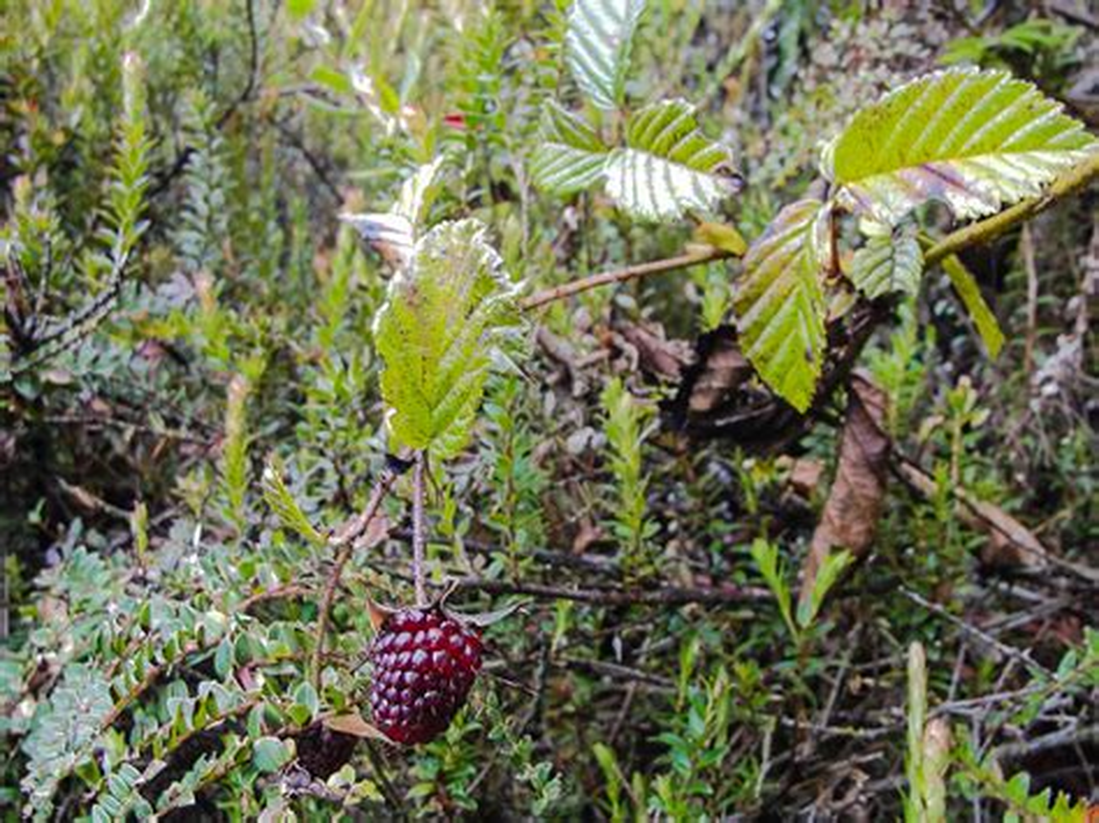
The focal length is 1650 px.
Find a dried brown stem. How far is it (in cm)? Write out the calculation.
Location: (620, 594)
Endpoints: (457, 587), (768, 599)
Apparent span = √((768 − 457)² + (599 − 587)²) = 311 px
Physical span ≈ 6.9 cm
Distance = focal length × physical span / apparent span = 1650 × 6.9 / 311 = 36.6 cm
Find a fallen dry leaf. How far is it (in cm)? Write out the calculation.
Location: (854, 481)
Endpoints: (803, 599), (877, 388)
Apparent span = √((877 − 803)² + (599 − 388)²) = 224 px
Physical span ≈ 4.9 cm
Distance = focal length × physical span / apparent span = 1650 × 4.9 / 224 = 36.1 cm
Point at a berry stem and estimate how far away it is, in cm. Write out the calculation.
Location: (341, 562)
Endpoints: (314, 685), (383, 471)
Apparent span = √((383 − 314)² + (685 − 471)²) = 225 px
Physical span ≈ 4.0 cm
Distance = focal length × physical span / apparent span = 1650 × 4.0 / 225 = 29.3 cm
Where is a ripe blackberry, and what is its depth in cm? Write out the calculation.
Location: (420, 673)
Endpoints: (402, 743), (439, 608)
Apparent span = √((439 − 402)² + (743 − 608)²) = 140 px
Physical span ≈ 2.3 cm
Distance = focal length × physical span / apparent span = 1650 × 2.3 / 140 = 27.1 cm
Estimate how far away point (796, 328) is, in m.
0.301
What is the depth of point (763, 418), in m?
0.369
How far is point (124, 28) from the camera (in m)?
0.489
